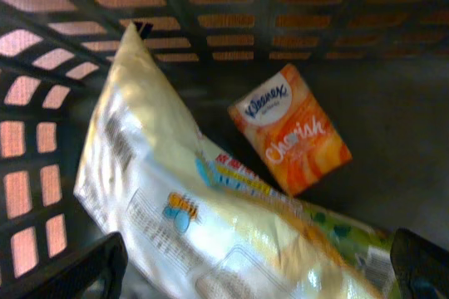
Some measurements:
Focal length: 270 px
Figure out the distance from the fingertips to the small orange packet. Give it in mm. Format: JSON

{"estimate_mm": 100}

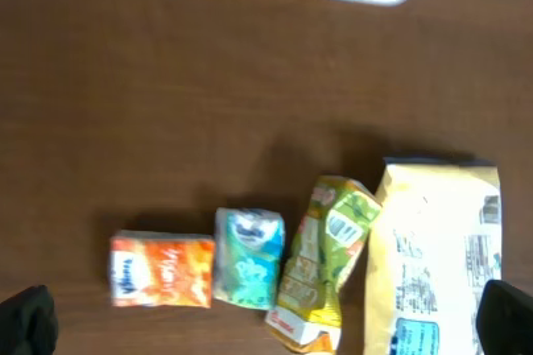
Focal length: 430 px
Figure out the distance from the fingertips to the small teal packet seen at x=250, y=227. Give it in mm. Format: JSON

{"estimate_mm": 238}

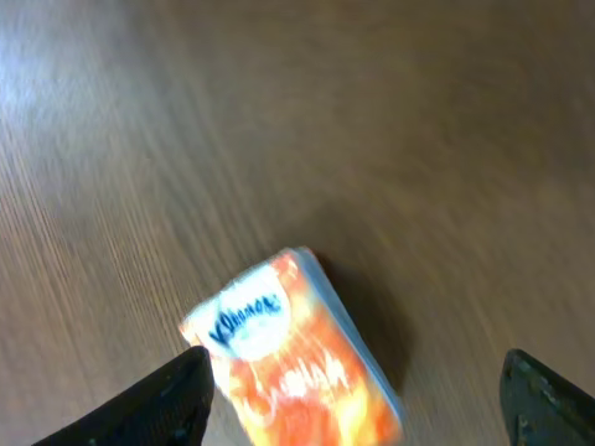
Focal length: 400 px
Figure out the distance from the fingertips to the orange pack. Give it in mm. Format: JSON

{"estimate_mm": 50}

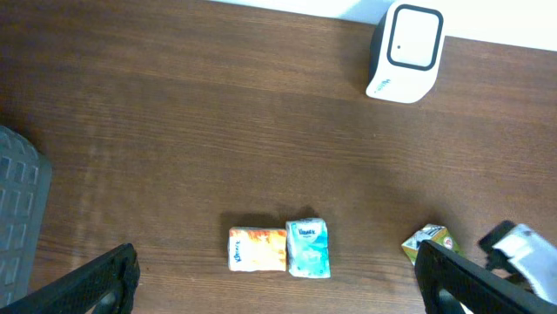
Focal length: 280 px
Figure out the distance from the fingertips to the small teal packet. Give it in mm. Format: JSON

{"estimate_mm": 285}

